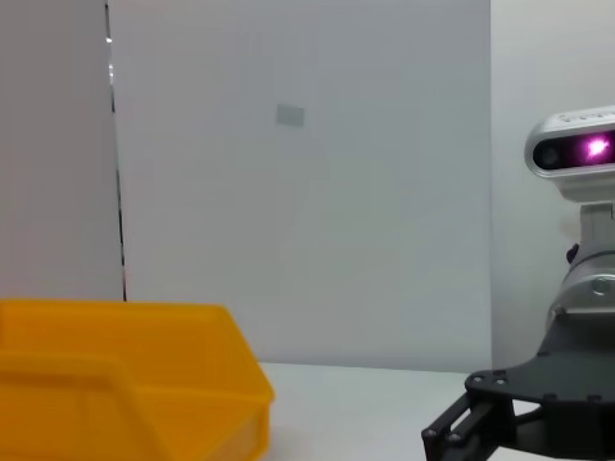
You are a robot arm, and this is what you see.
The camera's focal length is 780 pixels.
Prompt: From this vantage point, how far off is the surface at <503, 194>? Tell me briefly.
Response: The surface at <503, 194> sits 235.5 centimeters from the camera.

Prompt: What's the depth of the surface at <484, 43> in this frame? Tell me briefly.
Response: In camera coordinates, the surface at <484, 43> has a depth of 74.1 centimeters.

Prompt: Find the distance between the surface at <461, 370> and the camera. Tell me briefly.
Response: From the viewpoint of this photo, the surface at <461, 370> is 78.0 centimeters away.

